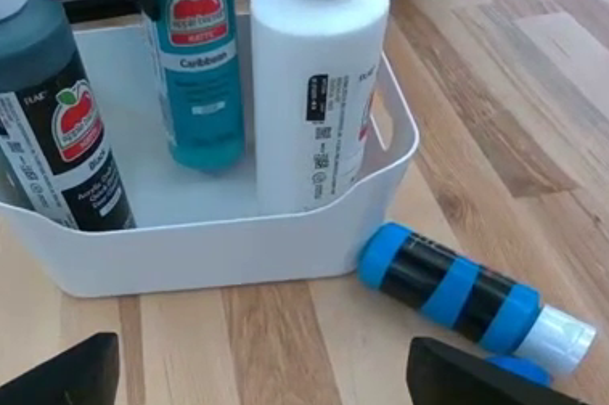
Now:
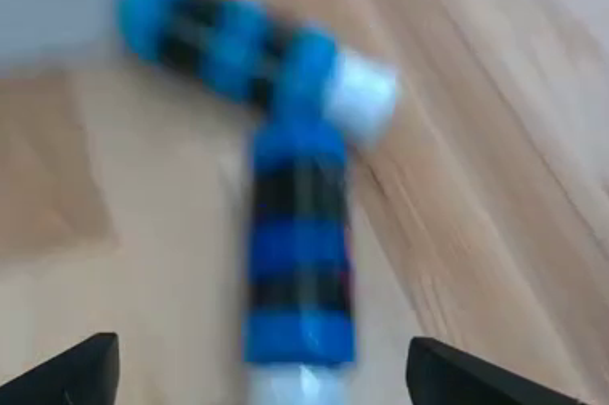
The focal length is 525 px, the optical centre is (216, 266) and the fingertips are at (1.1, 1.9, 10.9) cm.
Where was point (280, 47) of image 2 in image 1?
[494, 296]
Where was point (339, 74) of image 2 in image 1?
[539, 321]
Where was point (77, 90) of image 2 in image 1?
[314, 304]
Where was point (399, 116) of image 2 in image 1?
[591, 358]
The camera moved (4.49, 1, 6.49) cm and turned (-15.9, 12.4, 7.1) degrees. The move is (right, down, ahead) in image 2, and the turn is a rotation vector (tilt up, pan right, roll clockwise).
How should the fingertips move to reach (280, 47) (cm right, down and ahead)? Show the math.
Match in image 1: (494, 296)
Lens distortion: small
With the camera's turn undone = (494, 296) rotated by (15.9, -12.4, -7.1) degrees = (360, 125)
Shift in x = 360 - 280 = 80 px
Pixels from centre = 360 - 216 = 144 px
Depth = (focal length * move right - pixels from centre * move ahead) / shift = (525 * 4.49 - 144 * 6.49) / 80 = (2357.25 - 934.56) / 80 = 1422.69 / 80 = 17.8 cm
Right of the camera = (x - centre x) * depth / focal length = (280 - 216) * 17.8 / 525 = 2.2 cm
Down from the camera = (y - centre y) * depth / focal length = (47 - 266) * 17.8 / 525 = -7.4 cm
From the fingertips = (right, down, depth) - fingertips = (2.2, -7.4, 17.8) - (1.1, 1.9, 10.9) = (1.1, -9.3, 6.9) cm
Between the fingers? no
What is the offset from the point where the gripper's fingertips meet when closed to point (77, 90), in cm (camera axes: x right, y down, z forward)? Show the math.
Match in image 1: (314, 304)
Lens distortion: small
With the camera's turn undone = (314, 304) rotated by (15.9, -12.4, -7.1) degrees = (194, 152)
Shift in x = 194 - 77 = 117 px
Pixels from centre = 194 - 216 = -22 px
Depth = (focal length * move right - pixels from centre * move ahead) / shift = (525 * 4.49 - (-22) * 6.49) / 117 = (2357.25 - (-142.78)) / 117 = 2500.03 / 117 = 21.4 cm
Right of the camera = (x - centre x) * depth / focal length = (77 - 216) * 21.4 / 525 = -5.7 cm
Down from the camera = (y - centre y) * depth / focal length = (90 - 266) * 21.4 / 525 = -7.2 cm
From the fingertips = (right, down, depth) - fingertips = (-5.7, -7.2, 21.4) - (1.1, 1.9, 10.9) = (-6.8, -9.1, 10.5) cm
Between the fingers? no
